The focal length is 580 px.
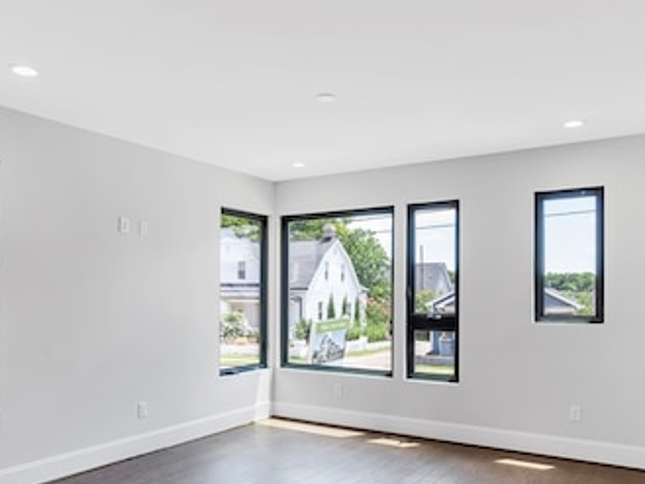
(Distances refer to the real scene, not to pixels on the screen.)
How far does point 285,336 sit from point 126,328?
2.13 m

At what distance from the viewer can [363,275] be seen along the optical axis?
613cm

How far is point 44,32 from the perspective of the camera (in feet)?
9.66

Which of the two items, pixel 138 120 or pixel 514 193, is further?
pixel 514 193

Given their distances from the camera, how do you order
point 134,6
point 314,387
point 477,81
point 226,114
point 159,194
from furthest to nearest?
point 314,387 → point 159,194 → point 226,114 → point 477,81 → point 134,6

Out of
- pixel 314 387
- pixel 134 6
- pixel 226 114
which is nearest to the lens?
pixel 134 6

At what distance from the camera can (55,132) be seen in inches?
173

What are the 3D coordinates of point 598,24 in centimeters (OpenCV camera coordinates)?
(130, -101, 283)

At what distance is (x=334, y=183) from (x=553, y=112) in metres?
2.57

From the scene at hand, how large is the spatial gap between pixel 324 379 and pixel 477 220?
2278 millimetres

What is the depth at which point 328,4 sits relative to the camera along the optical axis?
8.70 feet

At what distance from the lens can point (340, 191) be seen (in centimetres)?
619

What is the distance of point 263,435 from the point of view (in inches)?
215

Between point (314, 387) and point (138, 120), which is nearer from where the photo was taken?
point (138, 120)

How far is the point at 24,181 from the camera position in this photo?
13.7 ft

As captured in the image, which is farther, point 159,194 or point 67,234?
point 159,194

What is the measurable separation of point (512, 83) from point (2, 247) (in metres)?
3.47

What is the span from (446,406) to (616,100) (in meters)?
2.96

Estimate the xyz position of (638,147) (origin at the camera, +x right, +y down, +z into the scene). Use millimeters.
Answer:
(2513, -734, 4721)

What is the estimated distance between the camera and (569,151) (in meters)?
4.99

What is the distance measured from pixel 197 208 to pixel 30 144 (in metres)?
1.66

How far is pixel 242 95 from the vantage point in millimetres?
3794

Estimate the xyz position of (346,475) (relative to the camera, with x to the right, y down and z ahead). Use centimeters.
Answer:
(18, 177, 430)
